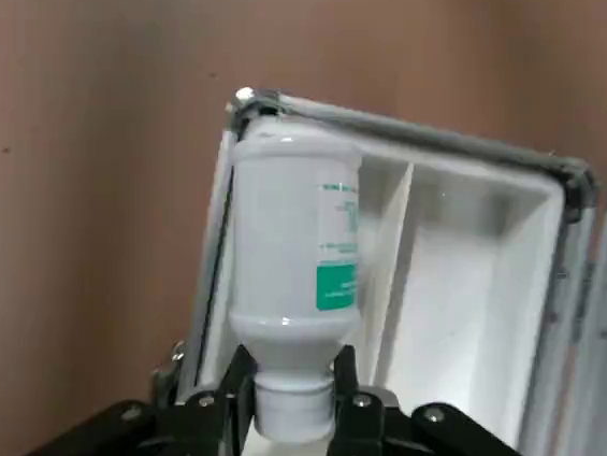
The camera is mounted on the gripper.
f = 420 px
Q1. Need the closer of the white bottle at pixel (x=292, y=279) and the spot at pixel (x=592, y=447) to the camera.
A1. the white bottle at pixel (x=292, y=279)

